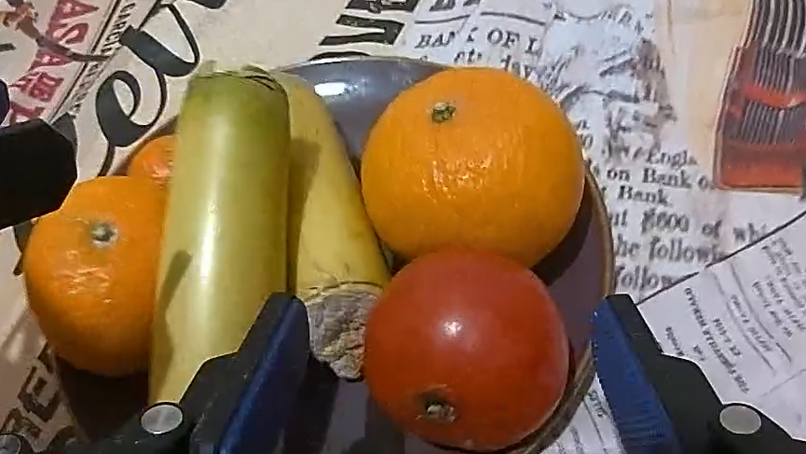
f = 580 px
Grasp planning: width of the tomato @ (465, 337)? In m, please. About 0.047 m.
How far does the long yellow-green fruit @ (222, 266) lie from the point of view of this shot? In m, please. About 0.135 m.
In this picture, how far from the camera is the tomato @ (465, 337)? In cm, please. About 11.8 cm.
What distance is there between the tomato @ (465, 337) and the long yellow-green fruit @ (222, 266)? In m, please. About 0.063 m.
